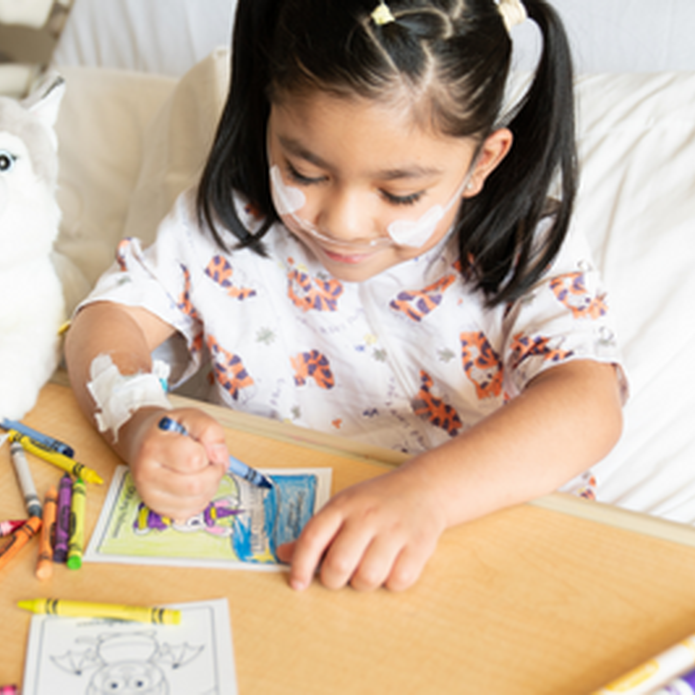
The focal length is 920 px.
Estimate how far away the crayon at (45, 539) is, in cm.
71.8
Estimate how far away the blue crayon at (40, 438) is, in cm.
87.3
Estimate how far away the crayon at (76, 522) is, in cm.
74.9
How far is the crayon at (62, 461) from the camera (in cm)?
83.7
